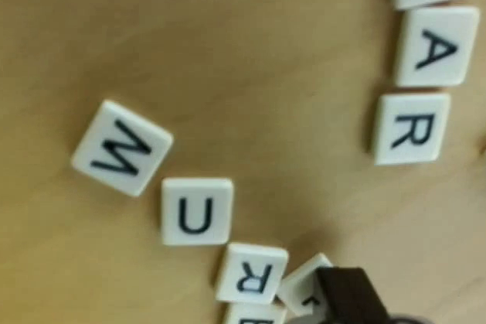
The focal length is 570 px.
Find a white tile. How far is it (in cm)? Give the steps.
Pixel: (126, 144)
Edges: (87, 131), (156, 168)
Apparent size = √((156 - 87)² + (168 - 131)²) = 78 px
Actual size ≈ 1.8 cm
Depth = focal length · actual size / apparent size = 570 · 1.8 / 78 = 13.2 cm
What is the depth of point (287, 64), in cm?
13.6
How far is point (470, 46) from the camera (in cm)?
13.9
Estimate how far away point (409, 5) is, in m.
0.13
